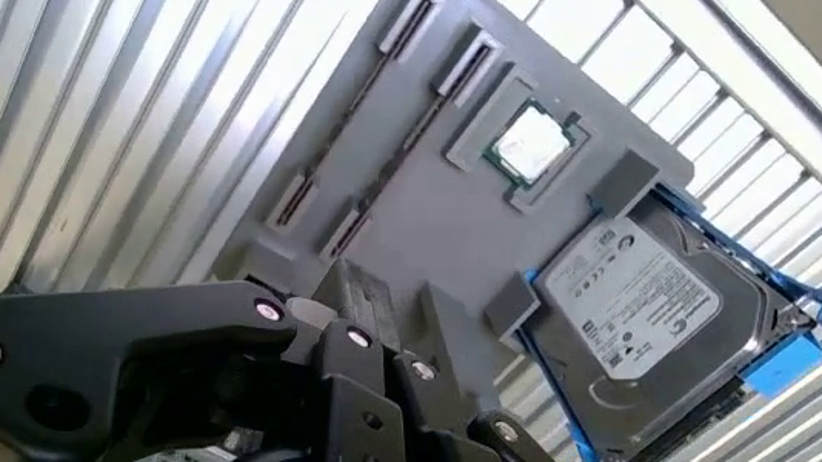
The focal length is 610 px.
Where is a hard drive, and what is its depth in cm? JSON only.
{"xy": [648, 325], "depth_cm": 28.5}
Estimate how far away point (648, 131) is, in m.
0.335
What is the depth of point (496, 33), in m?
0.308
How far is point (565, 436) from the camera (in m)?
0.461
